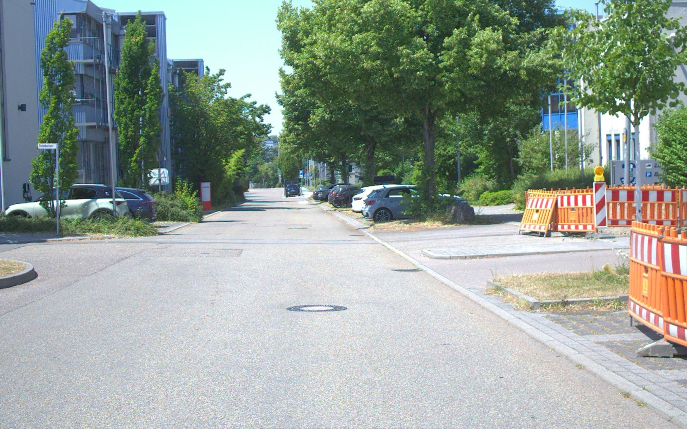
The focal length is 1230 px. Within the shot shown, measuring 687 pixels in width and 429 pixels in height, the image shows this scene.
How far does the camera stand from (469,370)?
1080cm

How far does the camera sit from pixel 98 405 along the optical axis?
9.19 meters

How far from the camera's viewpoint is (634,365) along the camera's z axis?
10.7m

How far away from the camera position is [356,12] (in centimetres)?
4035

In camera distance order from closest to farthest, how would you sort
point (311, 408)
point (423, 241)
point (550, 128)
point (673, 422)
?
point (673, 422), point (311, 408), point (423, 241), point (550, 128)

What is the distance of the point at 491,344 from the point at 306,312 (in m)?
4.03

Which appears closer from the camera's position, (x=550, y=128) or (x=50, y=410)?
(x=50, y=410)

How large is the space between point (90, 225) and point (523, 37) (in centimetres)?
1536

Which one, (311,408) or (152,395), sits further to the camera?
(152,395)

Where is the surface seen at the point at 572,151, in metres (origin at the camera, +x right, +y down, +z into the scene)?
(9.42, -2.37, 49.98)

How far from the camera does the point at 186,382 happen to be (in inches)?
403

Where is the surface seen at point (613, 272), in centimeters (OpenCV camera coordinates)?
(451, 103, 2036)

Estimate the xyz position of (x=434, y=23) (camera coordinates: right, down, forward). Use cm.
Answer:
(303, -602, 3973)

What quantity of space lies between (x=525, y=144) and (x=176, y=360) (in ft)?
163

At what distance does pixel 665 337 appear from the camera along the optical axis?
480 inches

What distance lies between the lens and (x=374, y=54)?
134 feet

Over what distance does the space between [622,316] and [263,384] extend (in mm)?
5928

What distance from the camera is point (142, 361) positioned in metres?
11.5

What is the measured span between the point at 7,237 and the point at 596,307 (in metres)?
26.1

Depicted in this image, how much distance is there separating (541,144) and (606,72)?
34142 millimetres

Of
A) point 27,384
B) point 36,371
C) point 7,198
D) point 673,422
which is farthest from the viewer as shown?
point 7,198

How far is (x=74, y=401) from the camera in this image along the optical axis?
945 cm

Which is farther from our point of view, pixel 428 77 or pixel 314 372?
pixel 428 77
